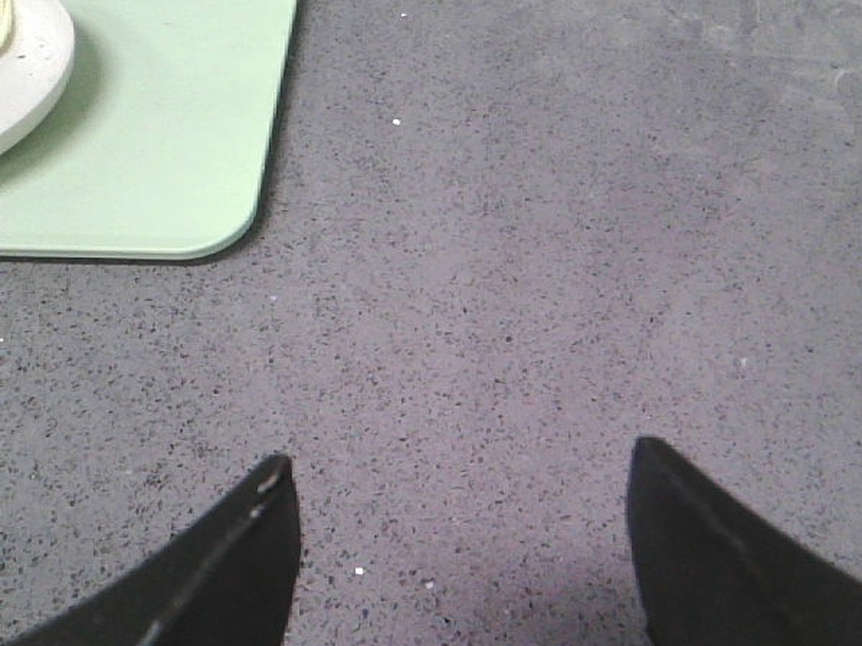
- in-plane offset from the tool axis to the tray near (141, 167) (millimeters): 179 left, then 4 up
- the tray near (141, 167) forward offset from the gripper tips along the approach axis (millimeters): 297
